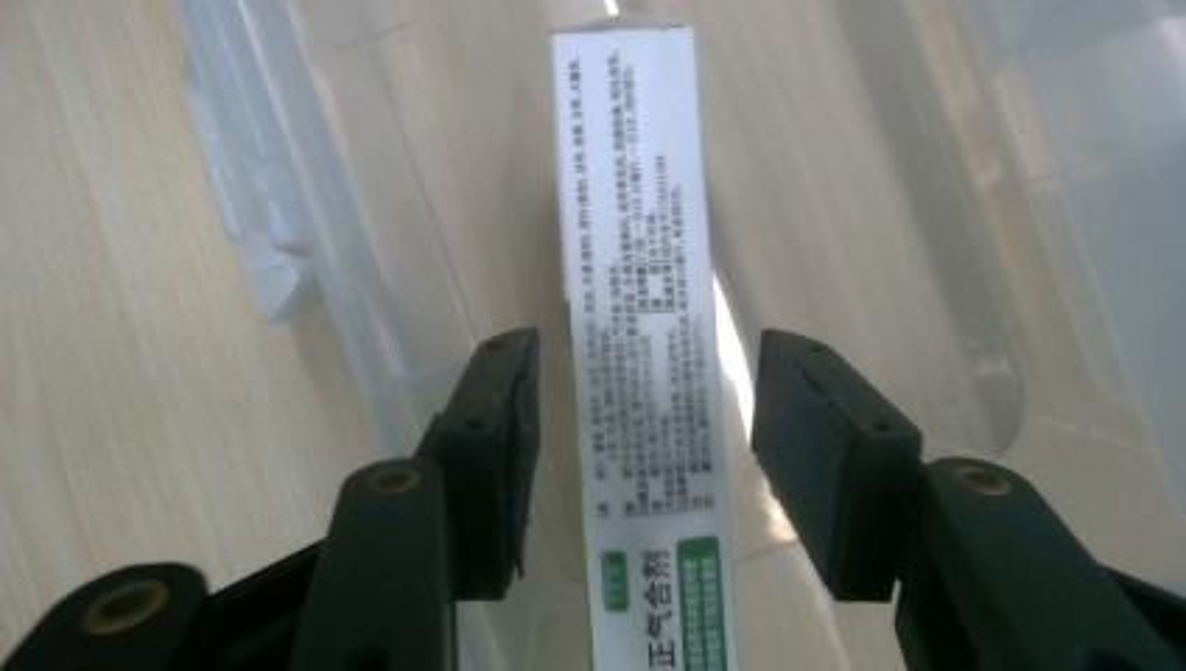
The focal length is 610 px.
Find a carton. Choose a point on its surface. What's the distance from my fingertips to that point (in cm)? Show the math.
Where the fingertips would meet: pixel (640, 370), depth ≈ 11.2 cm
Carton: pixel (636, 264), depth ≈ 11.1 cm
Forward = object depth − fingertip depth = 11.1 − 11.2 = -0.1 cm
Right of the fingertips ≈ -0.1 cm
Down from the fingertips ≈ -1.9 cm
Distance = √(forward² + right² + down²) = √((-0.1)² + (-0.1)² + (-1.9)²) = 1.9 cm
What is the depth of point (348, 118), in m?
0.206
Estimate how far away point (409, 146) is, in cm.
20.7
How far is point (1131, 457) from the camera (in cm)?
21.1
